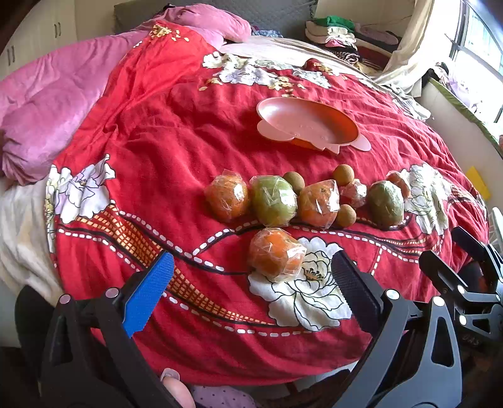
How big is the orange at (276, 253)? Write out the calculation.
Physical size ≈ 3.6 cm
Endpoints: (262, 274), (290, 235)
Size in pixels = √((290 − 262)² + (274 − 235)²) = 48 px
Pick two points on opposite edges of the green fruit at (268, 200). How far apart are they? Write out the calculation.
Physical size ≈ 3.7 cm
Endpoints: (252, 202), (296, 199)
Size in pixels = √((296 − 252)² + (202 − 199)²) = 44 px
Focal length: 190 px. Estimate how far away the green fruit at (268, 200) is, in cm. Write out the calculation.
Depth = focal length × physical size ÷ size in pixels = 190 × 3.7 ÷ 44 = 16.0 cm
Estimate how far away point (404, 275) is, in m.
0.144
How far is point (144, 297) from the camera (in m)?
0.072
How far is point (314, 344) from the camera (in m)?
0.119
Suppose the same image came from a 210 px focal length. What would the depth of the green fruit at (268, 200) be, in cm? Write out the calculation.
Depth = focal length × physical size ÷ size in pixels = 210 × 3.7 ÷ 44 = 17.7 cm
